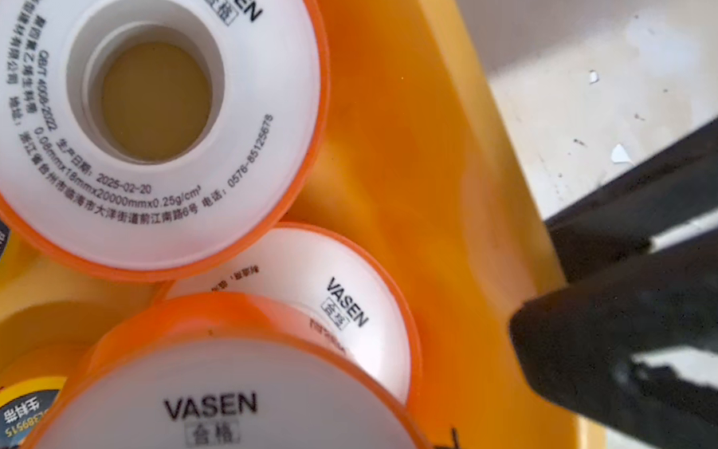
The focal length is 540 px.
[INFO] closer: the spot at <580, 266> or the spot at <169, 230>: the spot at <169, 230>
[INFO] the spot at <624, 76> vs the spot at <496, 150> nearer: the spot at <496, 150>
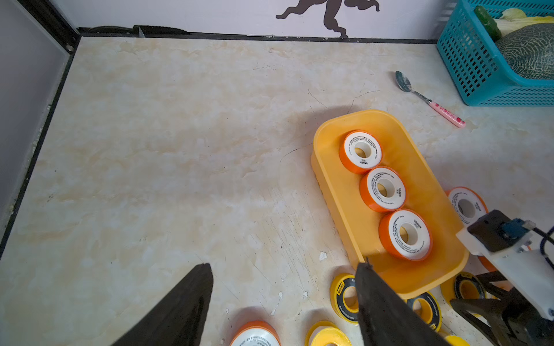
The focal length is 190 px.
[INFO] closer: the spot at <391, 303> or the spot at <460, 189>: the spot at <391, 303>
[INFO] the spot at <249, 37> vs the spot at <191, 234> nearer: the spot at <191, 234>
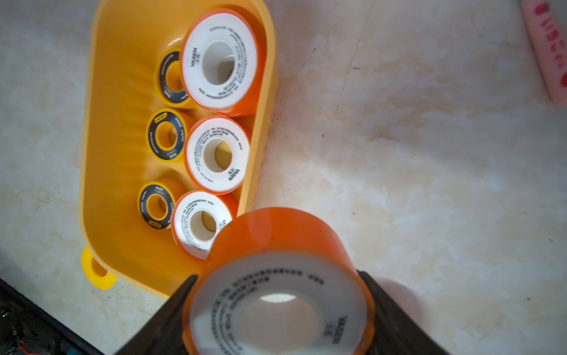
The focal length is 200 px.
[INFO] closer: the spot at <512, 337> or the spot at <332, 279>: the spot at <332, 279>
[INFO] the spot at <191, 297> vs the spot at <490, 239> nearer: the spot at <191, 297>
